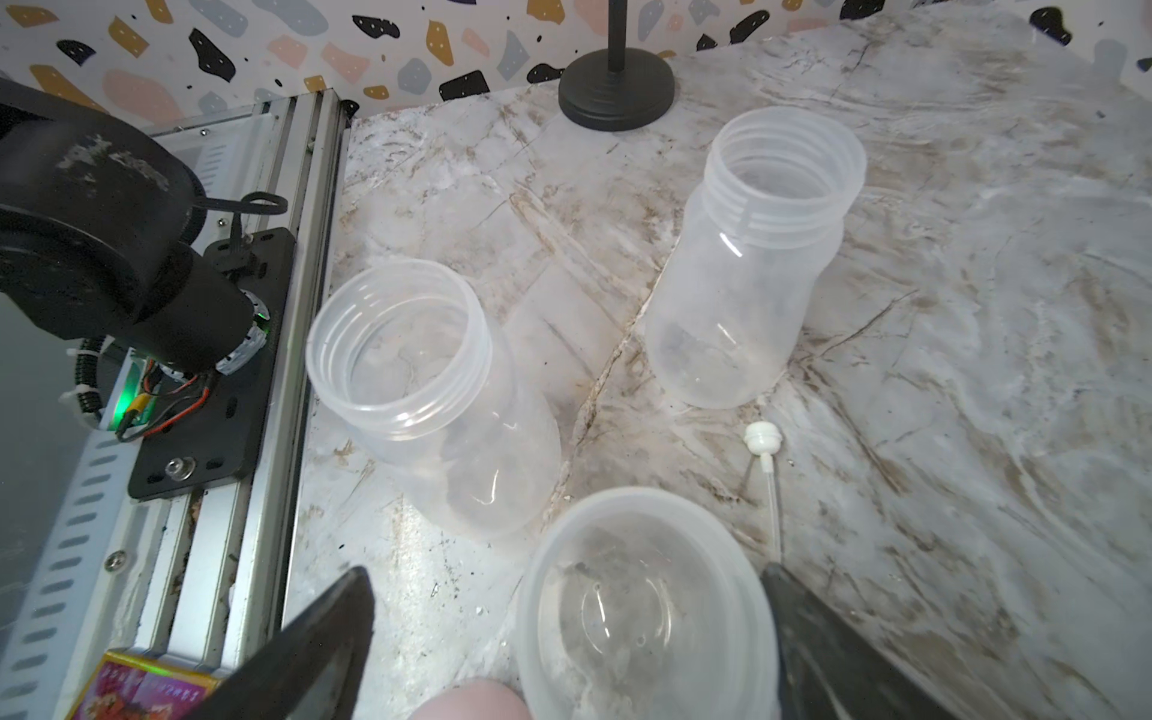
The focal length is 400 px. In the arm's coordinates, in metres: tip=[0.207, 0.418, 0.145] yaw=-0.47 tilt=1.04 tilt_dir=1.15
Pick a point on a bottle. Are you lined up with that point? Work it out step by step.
Bottle: pixel (762, 236)
Spot straight below the gripper: (586, 616)
Gap right in the image ≈ 0.066 m
Gap up in the image ≈ 0.101 m
Image right, in the arm's axes = (cos(yaw), sin(yaw)) = (cos(-0.47), sin(-0.47)) = (0.892, -0.453)
Image up, in the arm's axes = (-sin(yaw), cos(yaw)) = (0.453, 0.892)
Move = gap right × image right + gap up × image up = 0.066 × (0.892, -0.453) + 0.101 × (0.453, 0.892) = (0.105, 0.060) m
New position = tip + move = (0.207, 0.418) + (0.105, 0.060) = (0.312, 0.478) m
Length of the move = √(0.105² + 0.060²) = 0.121 m
Lined up (within 0.02 m)? 0.121 ≥ 0.02, so no
